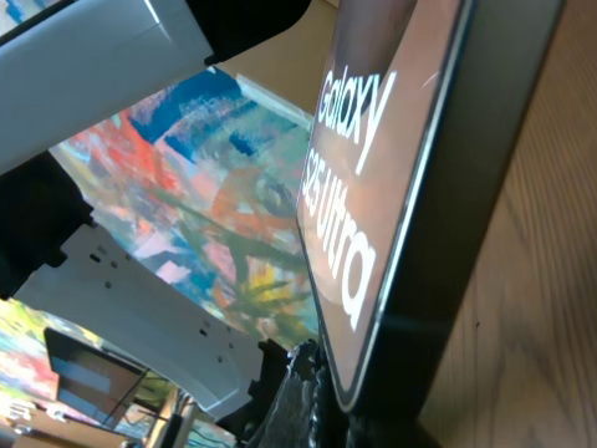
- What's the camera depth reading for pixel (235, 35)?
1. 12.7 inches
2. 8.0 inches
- 2
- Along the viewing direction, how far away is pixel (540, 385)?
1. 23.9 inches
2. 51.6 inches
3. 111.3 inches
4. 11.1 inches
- 4
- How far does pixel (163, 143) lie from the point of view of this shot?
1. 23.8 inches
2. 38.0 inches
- 2
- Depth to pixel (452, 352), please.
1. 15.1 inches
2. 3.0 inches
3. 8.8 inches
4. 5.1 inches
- 1
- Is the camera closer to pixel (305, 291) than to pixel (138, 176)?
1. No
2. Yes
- 1
